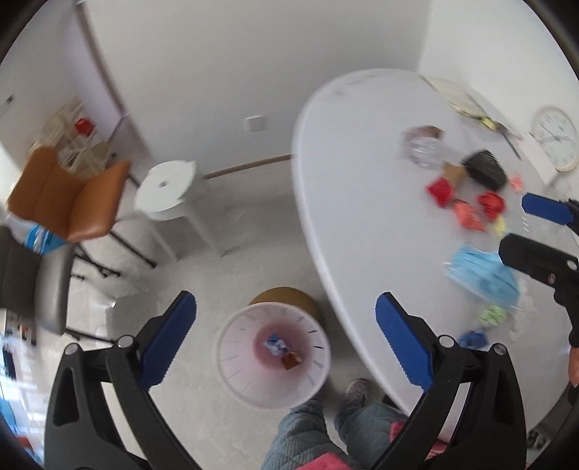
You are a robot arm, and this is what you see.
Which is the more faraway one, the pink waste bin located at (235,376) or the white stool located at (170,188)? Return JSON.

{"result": "white stool"}

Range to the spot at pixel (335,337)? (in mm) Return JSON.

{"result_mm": 891}

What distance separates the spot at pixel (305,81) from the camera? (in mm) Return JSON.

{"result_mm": 945}

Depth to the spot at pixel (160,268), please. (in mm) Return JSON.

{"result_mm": 1092}

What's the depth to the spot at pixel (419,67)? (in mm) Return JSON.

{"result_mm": 884}

